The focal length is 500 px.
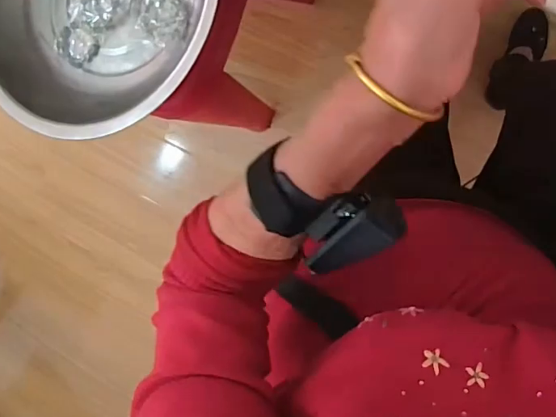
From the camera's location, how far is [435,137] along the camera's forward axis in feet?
1.82

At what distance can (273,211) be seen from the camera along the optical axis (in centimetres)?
27.6

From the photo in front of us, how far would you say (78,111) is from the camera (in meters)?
0.66

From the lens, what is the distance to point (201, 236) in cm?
31.5

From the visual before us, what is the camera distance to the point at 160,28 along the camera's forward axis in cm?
60.2

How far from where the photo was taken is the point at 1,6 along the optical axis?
57.4cm

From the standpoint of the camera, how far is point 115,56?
62.7 centimetres

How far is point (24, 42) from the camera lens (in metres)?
0.61
